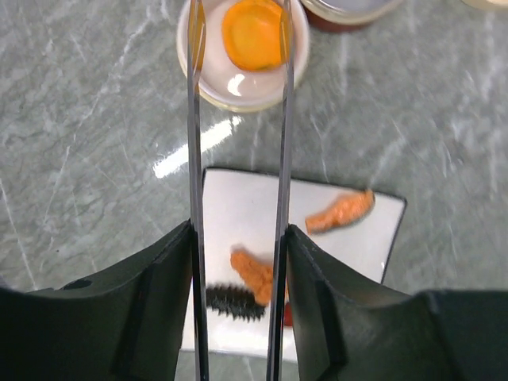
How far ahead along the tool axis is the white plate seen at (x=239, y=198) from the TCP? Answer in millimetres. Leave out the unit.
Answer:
121
